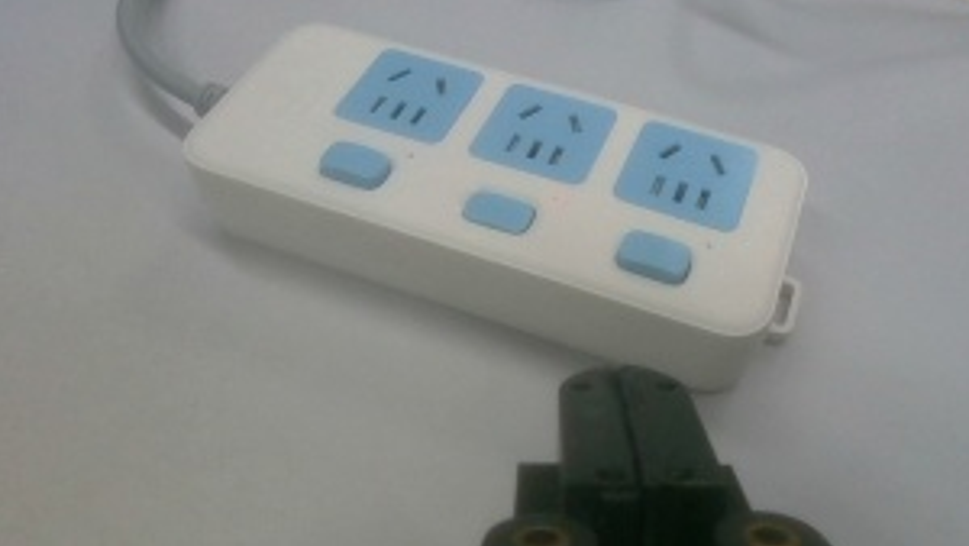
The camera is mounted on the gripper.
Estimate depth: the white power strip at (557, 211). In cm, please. Looks like 18.5 centimeters.
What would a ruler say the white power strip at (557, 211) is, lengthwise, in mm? Around 175 millimeters, longest side.
